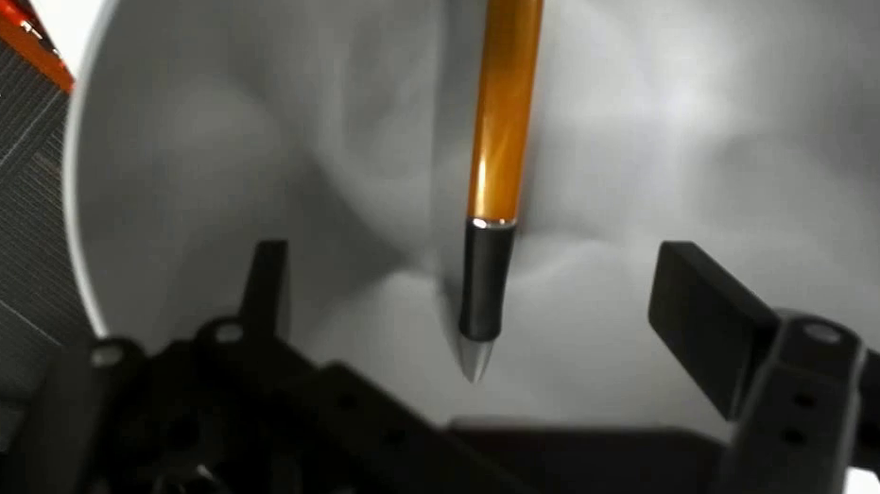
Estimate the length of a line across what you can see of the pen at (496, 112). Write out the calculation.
True size: about 1.2 cm
Opposite edges: (476, 111), (530, 116)
Size in pixels = sqrt((530 - 476)^2 + (116 - 111)^2) = 54 px
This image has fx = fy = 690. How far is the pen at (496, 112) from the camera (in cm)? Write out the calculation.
Distance = focal length * true size / size in pixels = 690 * 1.2 / 54 = 15.3 cm
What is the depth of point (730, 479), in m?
0.075
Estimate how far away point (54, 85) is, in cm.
93.0
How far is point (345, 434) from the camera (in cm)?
8.5
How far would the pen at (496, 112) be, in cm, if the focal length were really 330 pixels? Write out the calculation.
Distance = focal length * true size / size in pixels = 330 * 1.2 / 54 = 7.3 cm
